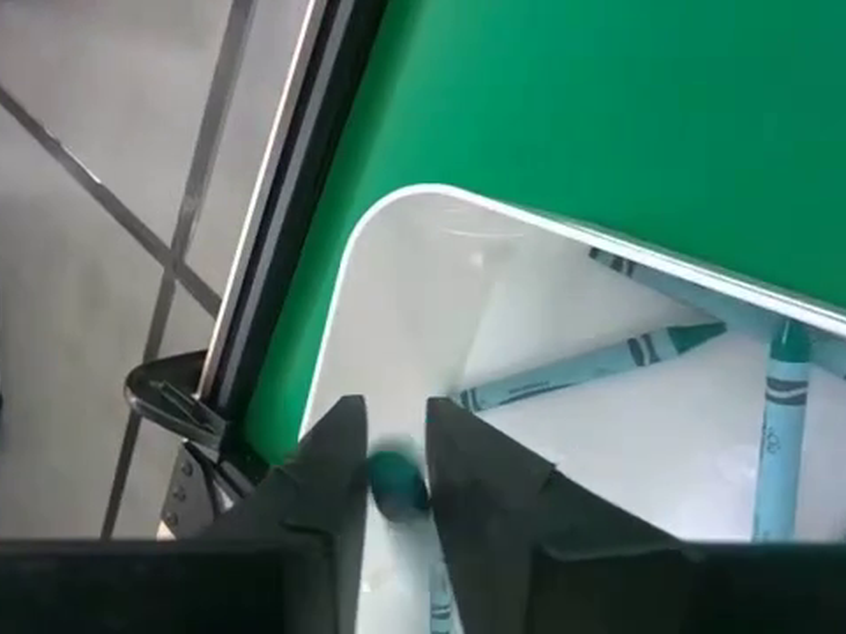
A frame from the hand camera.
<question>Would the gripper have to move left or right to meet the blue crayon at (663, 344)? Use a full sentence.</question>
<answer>Relative to the end effector, the blue crayon at (663, 344) falls on the right.</answer>
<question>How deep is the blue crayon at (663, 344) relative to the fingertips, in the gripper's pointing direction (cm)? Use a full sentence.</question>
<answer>The blue crayon at (663, 344) lies ahead of the gripper tips, along the gripper axis, by 6.2 centimetres.</answer>
